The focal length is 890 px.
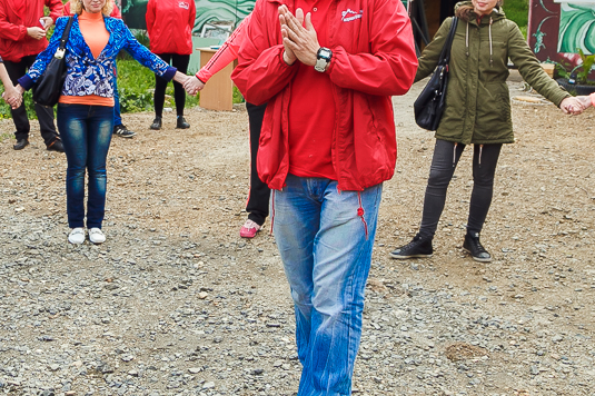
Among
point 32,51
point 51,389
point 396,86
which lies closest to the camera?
point 396,86

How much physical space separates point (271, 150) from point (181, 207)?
172 inches

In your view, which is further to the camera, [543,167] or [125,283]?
[543,167]

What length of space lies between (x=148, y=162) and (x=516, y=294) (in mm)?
4752

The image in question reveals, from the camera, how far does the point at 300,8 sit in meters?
3.52

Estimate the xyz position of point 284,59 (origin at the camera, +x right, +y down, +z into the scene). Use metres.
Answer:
(-0.05, -0.53, 3.38)

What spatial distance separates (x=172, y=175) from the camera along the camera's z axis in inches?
353

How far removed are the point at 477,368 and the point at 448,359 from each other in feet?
0.51

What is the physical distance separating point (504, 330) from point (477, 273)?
3.42ft

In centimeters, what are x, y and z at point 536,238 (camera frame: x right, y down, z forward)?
(180, 29, 720)

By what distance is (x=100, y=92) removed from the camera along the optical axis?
6.15 metres

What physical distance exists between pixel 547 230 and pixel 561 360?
269 cm

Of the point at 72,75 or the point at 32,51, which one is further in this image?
the point at 32,51

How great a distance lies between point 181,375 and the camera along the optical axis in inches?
176

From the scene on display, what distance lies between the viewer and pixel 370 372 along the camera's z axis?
462 centimetres

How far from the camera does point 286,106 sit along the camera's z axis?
11.4ft

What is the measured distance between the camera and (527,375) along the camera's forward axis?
15.4 ft

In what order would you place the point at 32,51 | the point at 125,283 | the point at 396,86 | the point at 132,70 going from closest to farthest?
the point at 396,86 → the point at 125,283 → the point at 32,51 → the point at 132,70

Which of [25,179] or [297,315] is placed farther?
[25,179]

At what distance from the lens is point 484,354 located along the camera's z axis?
16.2 feet

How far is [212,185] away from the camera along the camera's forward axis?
8.57 meters

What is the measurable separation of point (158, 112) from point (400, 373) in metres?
7.50

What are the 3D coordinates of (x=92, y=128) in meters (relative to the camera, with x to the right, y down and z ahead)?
(-1.48, -0.50, 6.28)
